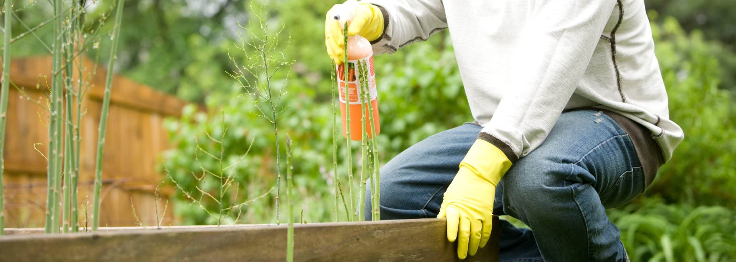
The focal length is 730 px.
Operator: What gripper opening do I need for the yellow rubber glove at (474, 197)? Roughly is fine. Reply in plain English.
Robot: It measures about 9cm.
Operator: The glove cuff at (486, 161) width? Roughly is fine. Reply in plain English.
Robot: Best guess: 9cm.
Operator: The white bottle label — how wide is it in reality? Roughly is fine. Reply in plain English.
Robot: Looks like 8cm.
